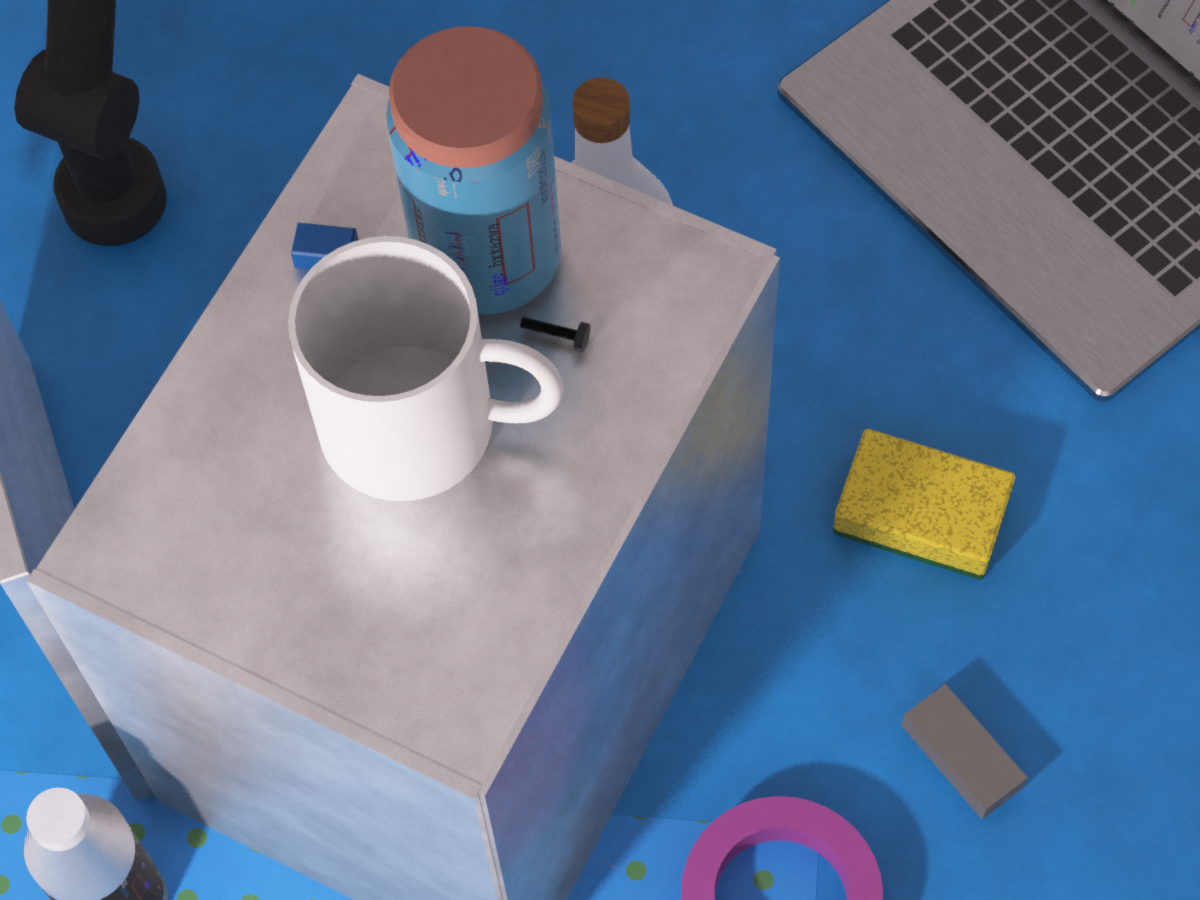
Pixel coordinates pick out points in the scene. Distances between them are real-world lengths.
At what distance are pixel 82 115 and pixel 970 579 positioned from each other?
0.604 meters

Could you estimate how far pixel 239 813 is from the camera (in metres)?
1.380

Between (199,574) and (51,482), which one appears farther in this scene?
(51,482)

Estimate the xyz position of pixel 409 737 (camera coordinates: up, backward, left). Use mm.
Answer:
(-129, -1125, 86)

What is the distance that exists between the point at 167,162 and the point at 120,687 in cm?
50.6

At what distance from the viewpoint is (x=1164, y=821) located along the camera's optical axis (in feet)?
4.723

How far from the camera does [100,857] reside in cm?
131.3

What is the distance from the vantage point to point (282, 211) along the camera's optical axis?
1.248m

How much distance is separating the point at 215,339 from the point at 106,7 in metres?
0.352

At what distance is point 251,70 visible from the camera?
5.527ft

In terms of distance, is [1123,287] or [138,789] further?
[1123,287]

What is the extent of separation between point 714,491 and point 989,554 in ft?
0.771

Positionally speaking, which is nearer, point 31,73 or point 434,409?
point 434,409

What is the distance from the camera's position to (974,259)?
159.2 centimetres

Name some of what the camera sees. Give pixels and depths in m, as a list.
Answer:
- jar (478, 161): 1.096 m
- mug (395, 346): 1.207 m

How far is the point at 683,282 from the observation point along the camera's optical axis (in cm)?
122.4

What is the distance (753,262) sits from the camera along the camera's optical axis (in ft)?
4.029

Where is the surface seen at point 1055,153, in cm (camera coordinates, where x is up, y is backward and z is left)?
(19.3, -162.5, -29.6)
